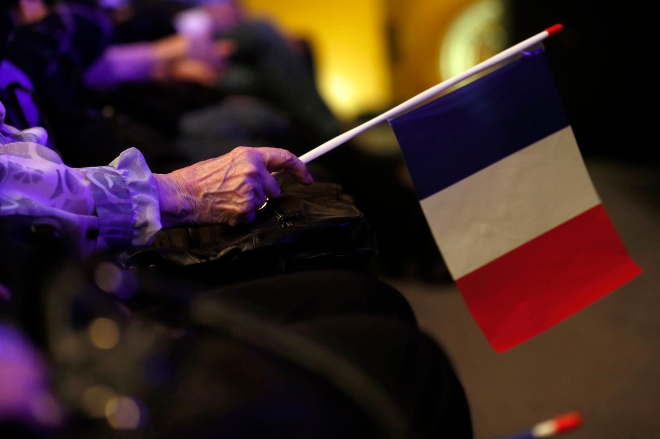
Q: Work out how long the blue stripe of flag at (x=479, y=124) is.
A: 14 cm
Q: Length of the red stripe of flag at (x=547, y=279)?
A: 14 cm
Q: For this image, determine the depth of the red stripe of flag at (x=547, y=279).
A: 72 cm
